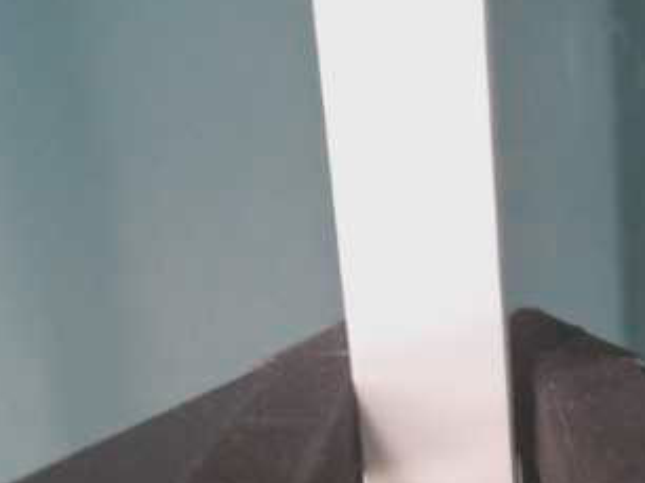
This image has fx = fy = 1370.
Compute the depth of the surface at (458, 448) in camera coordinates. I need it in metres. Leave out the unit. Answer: 0.128
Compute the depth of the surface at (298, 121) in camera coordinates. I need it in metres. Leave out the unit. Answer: 0.252
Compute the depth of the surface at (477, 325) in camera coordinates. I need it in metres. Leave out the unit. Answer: 0.124
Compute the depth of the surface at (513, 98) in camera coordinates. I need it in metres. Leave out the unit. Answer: 0.238
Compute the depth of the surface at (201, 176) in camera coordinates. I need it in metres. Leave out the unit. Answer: 0.259
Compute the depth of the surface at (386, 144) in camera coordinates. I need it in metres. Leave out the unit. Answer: 0.121
